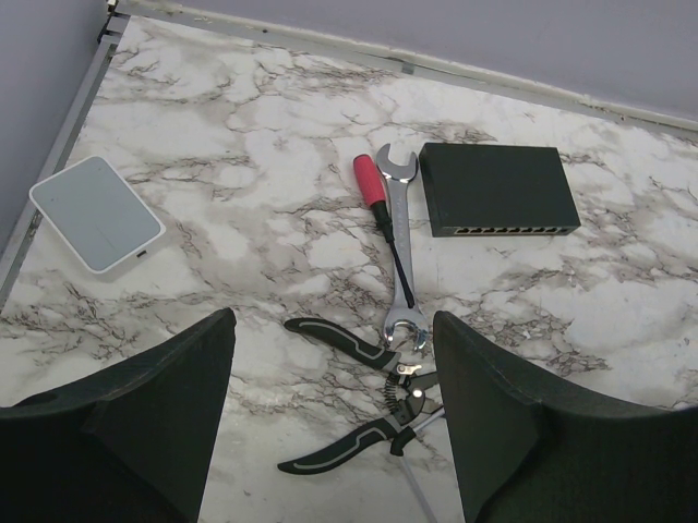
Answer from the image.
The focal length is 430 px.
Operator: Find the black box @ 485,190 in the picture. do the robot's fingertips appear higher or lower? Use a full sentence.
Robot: In the picture, the robot's fingertips appear lower than the black box @ 485,190.
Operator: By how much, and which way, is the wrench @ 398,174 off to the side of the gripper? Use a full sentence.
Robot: Laterally, the wrench @ 398,174 lies away from the gripper tips by 2.2 inches to the right.
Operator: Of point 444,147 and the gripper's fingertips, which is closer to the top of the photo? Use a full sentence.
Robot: Point 444,147 is nearer the top of the photo than the gripper's fingertips.
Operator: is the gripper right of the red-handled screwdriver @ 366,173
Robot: no
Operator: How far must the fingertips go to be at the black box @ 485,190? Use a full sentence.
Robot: The black box @ 485,190 sits 13.4 inches from the gripper's fingertips.
